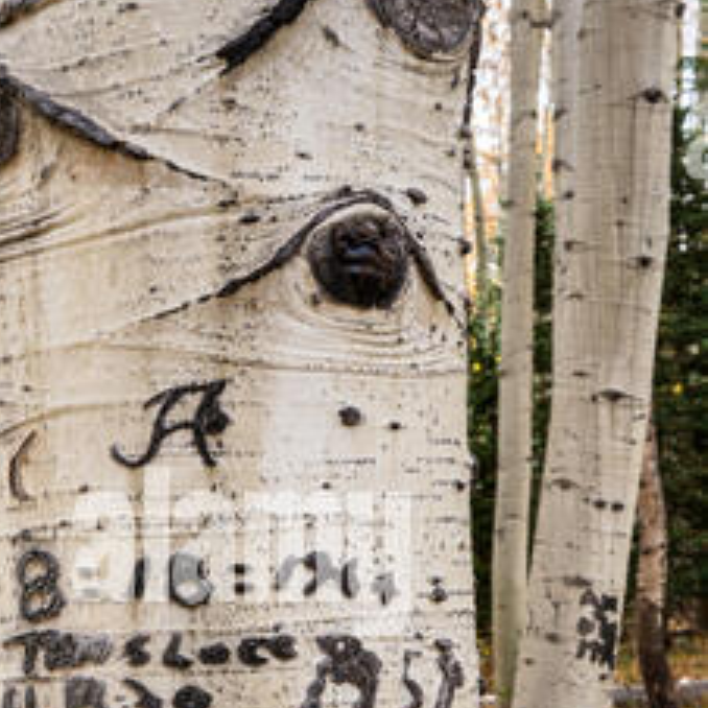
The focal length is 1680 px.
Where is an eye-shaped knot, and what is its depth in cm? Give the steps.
Pixel: (361, 258)
Endpoints: (311, 242), (405, 274)
Apparent size = √((405 - 311)² + (274 - 242)²) = 99 px
Actual size ≈ 6.0 cm
Distance = focal length · actual size / apparent size = 1680 · 6.0 / 99 = 101.8 cm
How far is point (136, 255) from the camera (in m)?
1.009
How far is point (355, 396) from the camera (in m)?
1.016
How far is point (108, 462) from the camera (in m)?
1.011
